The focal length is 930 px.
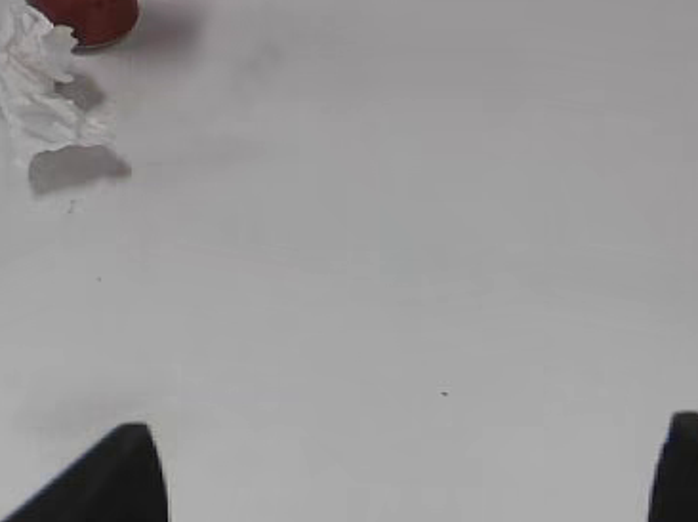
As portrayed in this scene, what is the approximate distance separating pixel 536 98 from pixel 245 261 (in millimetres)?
178

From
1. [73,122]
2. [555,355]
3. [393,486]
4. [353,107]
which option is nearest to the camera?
[393,486]

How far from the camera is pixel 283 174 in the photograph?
450 millimetres

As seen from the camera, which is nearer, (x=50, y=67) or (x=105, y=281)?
(x=105, y=281)

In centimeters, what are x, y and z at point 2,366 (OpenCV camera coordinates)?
(-13.7, 4.2, 38.5)

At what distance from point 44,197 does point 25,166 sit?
15mm

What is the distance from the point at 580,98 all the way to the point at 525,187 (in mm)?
72

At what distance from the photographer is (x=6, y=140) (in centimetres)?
46.2

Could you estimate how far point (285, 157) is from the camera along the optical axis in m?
0.46

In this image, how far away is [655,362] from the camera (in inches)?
15.10

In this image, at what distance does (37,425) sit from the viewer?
369 millimetres

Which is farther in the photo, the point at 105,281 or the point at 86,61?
the point at 86,61

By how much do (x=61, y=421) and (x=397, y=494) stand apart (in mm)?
132

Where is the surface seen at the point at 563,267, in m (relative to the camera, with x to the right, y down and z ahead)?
(0.096, 0.003, 0.415)

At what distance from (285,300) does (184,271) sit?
0.153ft

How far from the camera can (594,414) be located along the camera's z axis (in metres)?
0.37

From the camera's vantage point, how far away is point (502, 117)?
0.47 metres

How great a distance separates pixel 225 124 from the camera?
469 mm

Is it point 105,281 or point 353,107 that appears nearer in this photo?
point 105,281

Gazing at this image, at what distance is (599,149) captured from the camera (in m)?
0.46

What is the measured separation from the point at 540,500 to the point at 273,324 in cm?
13.2

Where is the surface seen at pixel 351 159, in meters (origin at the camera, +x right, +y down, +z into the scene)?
(0.002, -0.049, 0.456)

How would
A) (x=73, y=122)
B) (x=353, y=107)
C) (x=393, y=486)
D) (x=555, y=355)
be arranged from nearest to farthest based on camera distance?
(x=393, y=486), (x=555, y=355), (x=73, y=122), (x=353, y=107)
